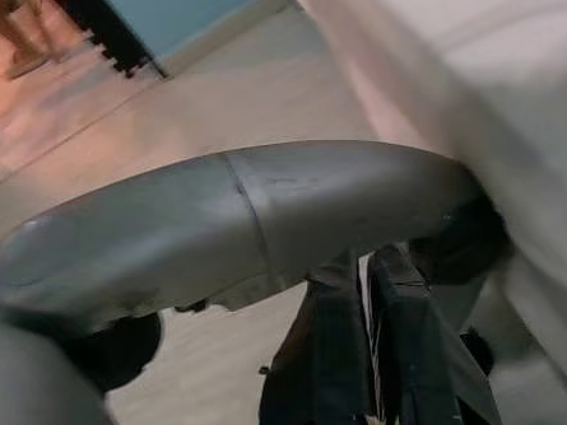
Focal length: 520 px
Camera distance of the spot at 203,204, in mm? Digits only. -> 298
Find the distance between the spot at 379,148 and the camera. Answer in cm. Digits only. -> 33.8
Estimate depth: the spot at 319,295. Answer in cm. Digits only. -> 8.4
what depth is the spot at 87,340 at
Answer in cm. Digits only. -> 29.2
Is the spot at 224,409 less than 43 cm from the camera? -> no
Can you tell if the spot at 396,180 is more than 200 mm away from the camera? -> yes
